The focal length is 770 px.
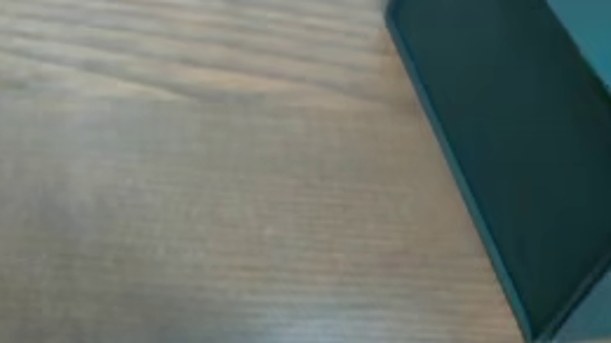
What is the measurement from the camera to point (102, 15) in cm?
33.6

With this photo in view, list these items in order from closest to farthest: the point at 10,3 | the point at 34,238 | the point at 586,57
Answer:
the point at 586,57 < the point at 34,238 < the point at 10,3

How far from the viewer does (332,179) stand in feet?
0.970

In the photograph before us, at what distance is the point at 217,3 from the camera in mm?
357

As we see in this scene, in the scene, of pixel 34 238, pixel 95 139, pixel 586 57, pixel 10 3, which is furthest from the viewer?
pixel 10 3

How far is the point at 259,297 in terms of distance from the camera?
0.253 metres

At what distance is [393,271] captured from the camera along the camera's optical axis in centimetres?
27.2

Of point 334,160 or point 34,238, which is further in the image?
point 334,160

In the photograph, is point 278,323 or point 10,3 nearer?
point 278,323

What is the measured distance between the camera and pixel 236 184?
285mm

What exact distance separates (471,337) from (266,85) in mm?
135

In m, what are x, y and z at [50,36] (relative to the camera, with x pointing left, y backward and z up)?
(0.107, -0.320, 0.056)

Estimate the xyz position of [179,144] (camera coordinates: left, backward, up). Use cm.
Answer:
(4.8, -29.2, 1.0)

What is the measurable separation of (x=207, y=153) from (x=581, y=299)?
142 millimetres

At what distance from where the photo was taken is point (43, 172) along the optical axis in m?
0.270

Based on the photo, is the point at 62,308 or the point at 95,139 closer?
the point at 62,308

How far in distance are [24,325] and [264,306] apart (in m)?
0.076

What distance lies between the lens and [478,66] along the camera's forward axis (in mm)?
290

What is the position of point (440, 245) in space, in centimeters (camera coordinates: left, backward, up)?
(-4.9, -28.4, -2.8)

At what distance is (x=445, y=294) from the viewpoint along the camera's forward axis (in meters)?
0.269

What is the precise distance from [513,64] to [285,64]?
0.107m

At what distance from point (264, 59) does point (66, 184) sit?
108 millimetres

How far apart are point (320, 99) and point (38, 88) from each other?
0.114 m
